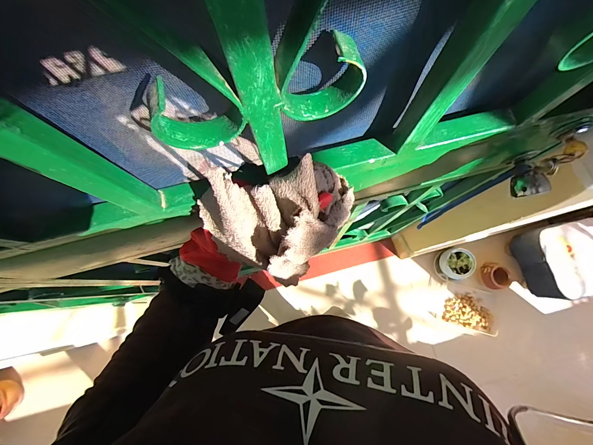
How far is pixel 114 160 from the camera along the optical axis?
22.9cm

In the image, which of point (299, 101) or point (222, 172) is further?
point (222, 172)

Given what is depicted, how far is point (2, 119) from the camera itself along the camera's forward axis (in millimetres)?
140

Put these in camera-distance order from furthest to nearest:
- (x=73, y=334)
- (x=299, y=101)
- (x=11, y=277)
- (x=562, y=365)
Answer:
(x=562, y=365)
(x=73, y=334)
(x=11, y=277)
(x=299, y=101)

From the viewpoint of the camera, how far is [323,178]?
0.256 m

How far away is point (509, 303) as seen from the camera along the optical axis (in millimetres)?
1209

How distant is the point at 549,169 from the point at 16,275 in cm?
72.8

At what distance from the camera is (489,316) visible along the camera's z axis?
3.968 ft

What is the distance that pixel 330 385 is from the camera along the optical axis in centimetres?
20.3

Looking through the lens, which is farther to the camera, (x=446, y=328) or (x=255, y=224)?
(x=446, y=328)

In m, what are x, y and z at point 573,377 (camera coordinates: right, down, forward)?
(1.096, 0.612, 1.146)

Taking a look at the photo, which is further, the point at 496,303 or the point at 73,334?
the point at 496,303

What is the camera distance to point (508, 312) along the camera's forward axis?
120.6cm

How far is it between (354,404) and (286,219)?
14.2 centimetres

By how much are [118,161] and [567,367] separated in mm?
1663

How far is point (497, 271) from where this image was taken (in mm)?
1181

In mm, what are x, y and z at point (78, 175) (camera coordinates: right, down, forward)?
(-142, -30, 189)

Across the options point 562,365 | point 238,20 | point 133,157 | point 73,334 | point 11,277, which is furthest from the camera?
point 562,365

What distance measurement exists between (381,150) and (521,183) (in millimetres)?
270

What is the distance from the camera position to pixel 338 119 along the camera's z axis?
0.258 meters

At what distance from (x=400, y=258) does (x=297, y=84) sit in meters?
1.180

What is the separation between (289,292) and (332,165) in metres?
1.022

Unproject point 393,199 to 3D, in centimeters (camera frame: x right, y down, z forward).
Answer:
(19.5, -4.5, 58.0)
